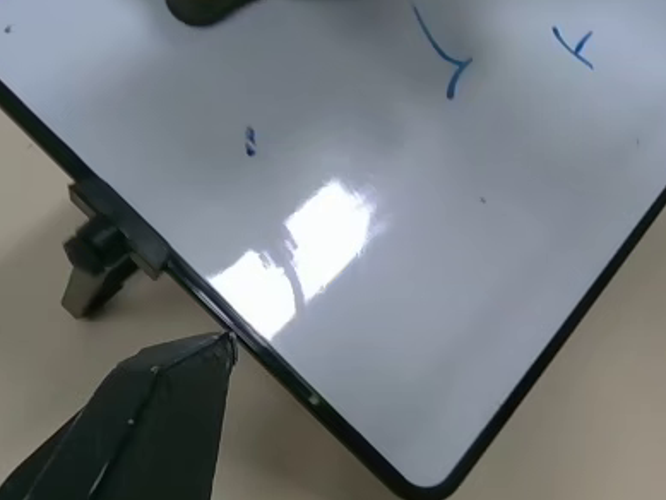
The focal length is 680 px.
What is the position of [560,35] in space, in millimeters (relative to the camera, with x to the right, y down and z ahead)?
(93, -87, 273)

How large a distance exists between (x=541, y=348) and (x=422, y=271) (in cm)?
4.9

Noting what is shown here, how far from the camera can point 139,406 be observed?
7.2 cm

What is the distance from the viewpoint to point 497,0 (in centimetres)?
26.9

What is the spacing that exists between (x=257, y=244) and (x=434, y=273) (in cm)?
5.7

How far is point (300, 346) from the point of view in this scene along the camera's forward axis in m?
0.20

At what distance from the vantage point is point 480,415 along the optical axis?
0.21 m

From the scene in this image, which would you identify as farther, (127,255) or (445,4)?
(445,4)

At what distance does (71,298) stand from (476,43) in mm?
183

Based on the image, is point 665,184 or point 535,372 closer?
point 535,372

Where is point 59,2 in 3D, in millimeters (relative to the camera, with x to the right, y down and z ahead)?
(-80, -72, 213)

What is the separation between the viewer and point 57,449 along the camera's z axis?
2.66 inches

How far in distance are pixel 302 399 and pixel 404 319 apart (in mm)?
41

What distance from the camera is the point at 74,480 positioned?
0.209 feet

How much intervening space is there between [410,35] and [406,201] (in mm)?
66

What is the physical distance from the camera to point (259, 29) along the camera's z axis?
0.755 ft

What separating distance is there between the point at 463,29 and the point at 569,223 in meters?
0.08

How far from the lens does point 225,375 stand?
10.4 cm

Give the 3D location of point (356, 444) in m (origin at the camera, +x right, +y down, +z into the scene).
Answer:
(0.007, 0.056, 0.193)

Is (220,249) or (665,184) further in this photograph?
(665,184)

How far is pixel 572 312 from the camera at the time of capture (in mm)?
228
